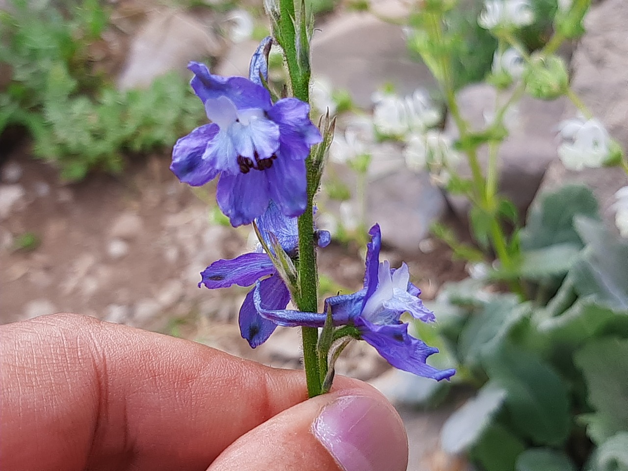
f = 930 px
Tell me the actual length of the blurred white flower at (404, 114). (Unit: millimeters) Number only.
26
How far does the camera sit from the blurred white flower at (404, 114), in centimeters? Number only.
36.7
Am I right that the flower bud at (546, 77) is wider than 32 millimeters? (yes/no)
no
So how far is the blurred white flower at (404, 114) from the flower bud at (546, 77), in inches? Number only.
2.9
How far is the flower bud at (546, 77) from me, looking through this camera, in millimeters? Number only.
308
